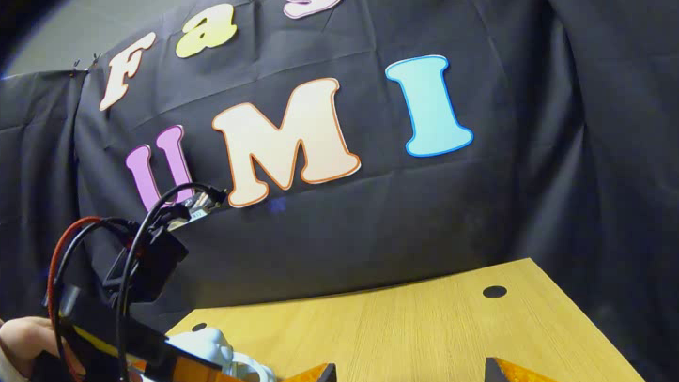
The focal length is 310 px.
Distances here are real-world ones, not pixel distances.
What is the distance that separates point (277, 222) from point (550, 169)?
0.76 m

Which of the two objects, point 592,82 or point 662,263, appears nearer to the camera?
point 662,263

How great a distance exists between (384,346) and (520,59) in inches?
34.38

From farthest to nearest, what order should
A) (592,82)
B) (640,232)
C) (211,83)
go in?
1. (211,83)
2. (592,82)
3. (640,232)

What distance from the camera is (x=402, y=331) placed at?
540mm

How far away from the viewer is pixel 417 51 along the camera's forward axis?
699mm

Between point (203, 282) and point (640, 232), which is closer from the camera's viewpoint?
point (640, 232)

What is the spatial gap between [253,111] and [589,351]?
0.96 m

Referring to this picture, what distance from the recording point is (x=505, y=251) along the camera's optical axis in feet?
2.29

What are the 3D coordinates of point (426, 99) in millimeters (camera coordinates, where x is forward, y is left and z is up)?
(698, -203, 268)

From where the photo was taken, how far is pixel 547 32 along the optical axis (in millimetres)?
611

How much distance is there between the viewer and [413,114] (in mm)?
707

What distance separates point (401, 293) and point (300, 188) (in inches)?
15.80

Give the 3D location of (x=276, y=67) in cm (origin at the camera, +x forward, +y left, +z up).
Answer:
(77.4, 19.3, 40.0)

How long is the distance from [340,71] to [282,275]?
650mm

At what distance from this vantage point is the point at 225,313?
865 mm

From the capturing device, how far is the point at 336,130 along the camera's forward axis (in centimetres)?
75.1

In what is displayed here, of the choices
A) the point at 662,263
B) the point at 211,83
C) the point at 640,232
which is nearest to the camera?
the point at 662,263

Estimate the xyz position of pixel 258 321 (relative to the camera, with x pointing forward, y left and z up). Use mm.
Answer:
(761, 249, -402)

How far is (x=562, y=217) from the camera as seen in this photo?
2.137 ft

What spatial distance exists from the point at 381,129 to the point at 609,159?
62.6cm

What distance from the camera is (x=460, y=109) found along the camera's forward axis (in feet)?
2.24
